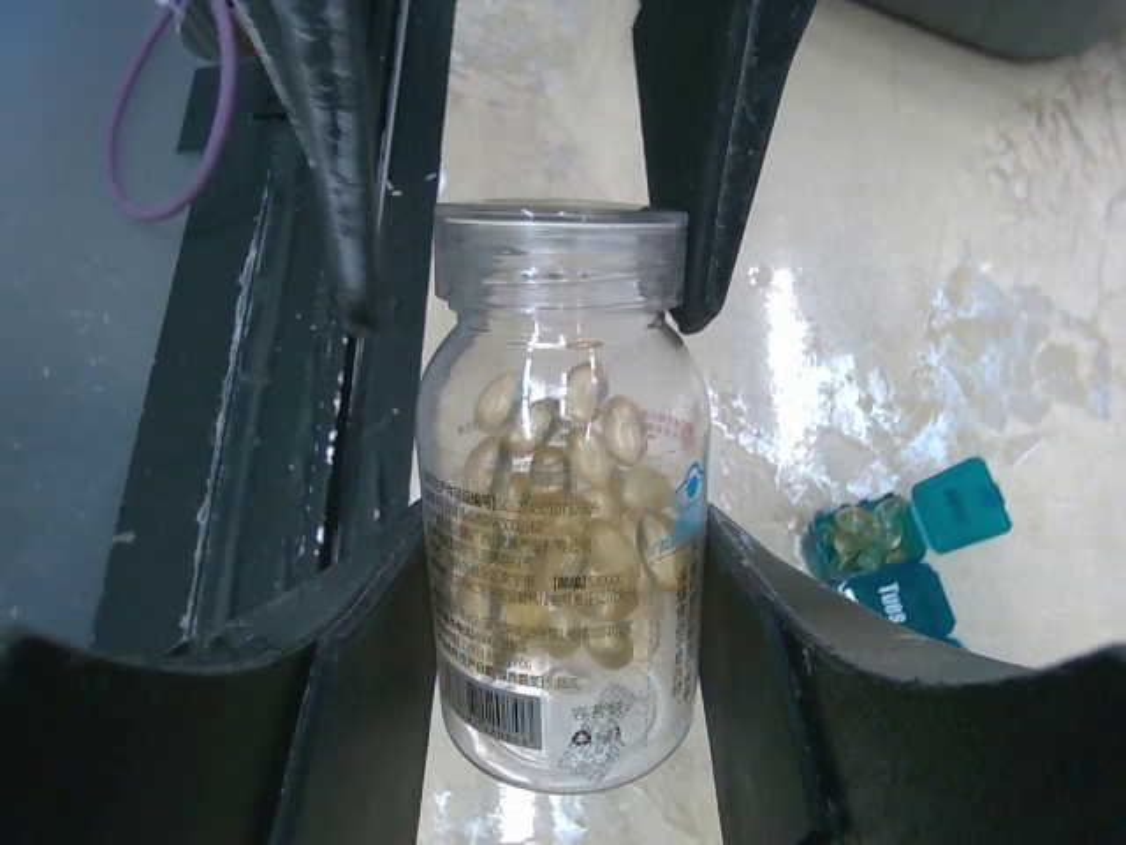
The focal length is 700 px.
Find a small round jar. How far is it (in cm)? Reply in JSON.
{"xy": [565, 421], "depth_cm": 9.8}
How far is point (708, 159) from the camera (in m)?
0.10
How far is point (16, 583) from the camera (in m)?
0.34
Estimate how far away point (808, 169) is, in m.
0.35
